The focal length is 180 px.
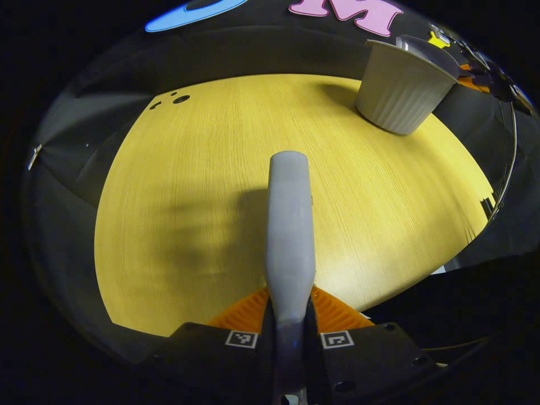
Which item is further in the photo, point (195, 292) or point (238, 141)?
point (238, 141)

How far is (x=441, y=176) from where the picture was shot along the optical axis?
0.864 feet

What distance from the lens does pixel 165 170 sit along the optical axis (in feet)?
0.936

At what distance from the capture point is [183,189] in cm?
26.3

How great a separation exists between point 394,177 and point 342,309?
276mm

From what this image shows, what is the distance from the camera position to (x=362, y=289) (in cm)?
18.1

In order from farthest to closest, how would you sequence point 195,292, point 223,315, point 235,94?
point 235,94
point 195,292
point 223,315

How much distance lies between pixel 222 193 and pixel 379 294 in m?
0.274

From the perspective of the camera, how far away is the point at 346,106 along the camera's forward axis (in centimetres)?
38.0

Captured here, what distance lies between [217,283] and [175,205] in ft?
0.478

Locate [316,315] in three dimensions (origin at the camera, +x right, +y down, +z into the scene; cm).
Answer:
(2.7, 8.0, 8.9)

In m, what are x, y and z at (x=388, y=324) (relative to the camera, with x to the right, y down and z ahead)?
(0.059, 0.073, 0.057)

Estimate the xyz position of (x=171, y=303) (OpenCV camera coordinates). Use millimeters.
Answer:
(-141, 153, 182)

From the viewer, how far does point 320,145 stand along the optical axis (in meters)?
0.301

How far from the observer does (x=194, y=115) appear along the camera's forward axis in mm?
369

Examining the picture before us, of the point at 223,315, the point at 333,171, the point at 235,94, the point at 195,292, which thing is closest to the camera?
the point at 223,315

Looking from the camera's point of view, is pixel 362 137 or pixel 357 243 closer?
pixel 357 243

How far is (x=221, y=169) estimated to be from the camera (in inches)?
10.91

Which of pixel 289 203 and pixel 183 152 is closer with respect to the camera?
pixel 289 203

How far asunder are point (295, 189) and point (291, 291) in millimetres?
80

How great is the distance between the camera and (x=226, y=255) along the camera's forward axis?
8.50 inches

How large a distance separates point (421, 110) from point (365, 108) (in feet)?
0.466

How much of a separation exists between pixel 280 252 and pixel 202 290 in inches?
6.12
